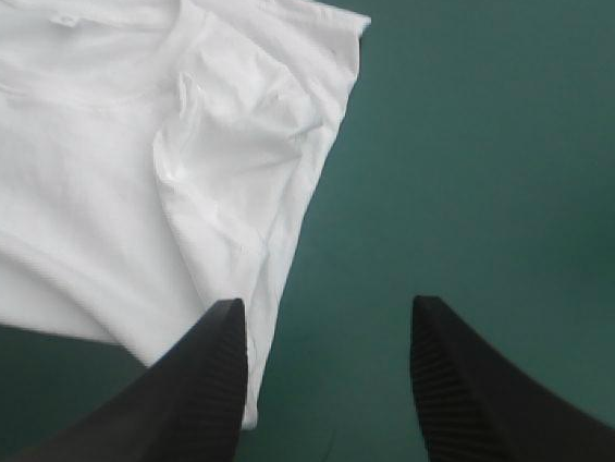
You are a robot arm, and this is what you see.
Looking through the camera, pixel (x=191, y=77) is about 16 in away.
Pixel (x=564, y=1) appears at a camera distance of 18 in.
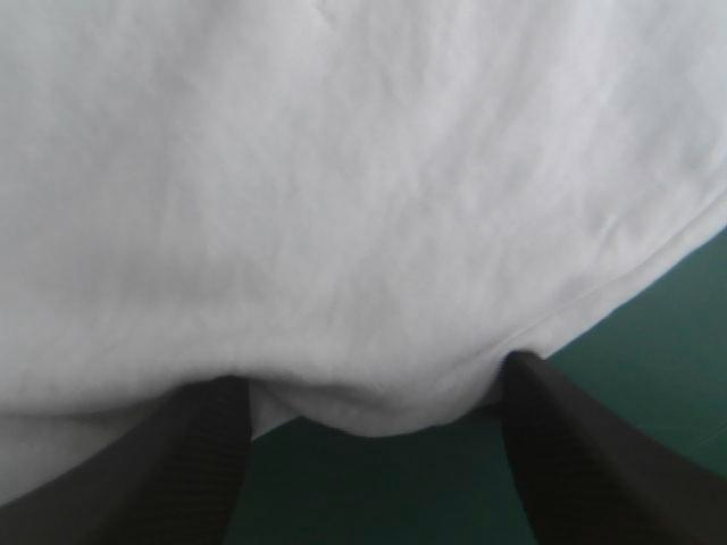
Looking through the camera, pixel (x=557, y=397) is about 4 in away.
Pixel (x=43, y=324) appears at a camera distance of 4 in.
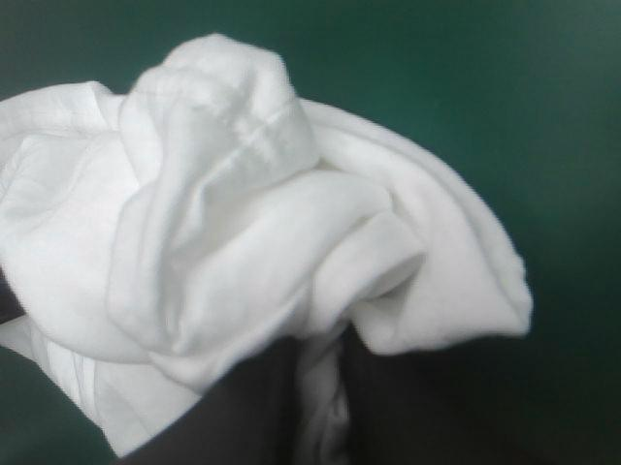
Looking through the camera, pixel (x=597, y=71) is about 3 in away.
Pixel (x=256, y=118) appears at a camera distance of 4 in.
